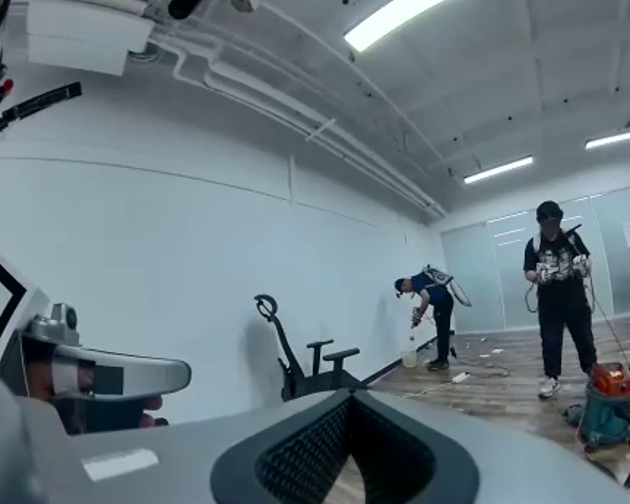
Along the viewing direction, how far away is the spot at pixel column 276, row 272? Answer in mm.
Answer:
Measured from the camera, the spot at pixel column 276, row 272 is 2028 mm away.
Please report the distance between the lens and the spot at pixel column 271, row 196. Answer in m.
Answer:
Measured from the camera, the spot at pixel column 271, row 196 is 2.209 m away.
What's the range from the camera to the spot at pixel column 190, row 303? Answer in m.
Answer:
In this image, the depth of the spot at pixel column 190, row 303 is roughly 1.505 m.
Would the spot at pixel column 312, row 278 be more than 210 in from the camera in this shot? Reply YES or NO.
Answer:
NO
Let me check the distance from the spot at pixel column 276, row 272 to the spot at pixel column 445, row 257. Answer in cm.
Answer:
The distance from the spot at pixel column 276, row 272 to the spot at pixel column 445, row 257 is 407.4 cm.
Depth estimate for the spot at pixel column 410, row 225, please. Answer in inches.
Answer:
The depth of the spot at pixel column 410, row 225 is 164.4 in.
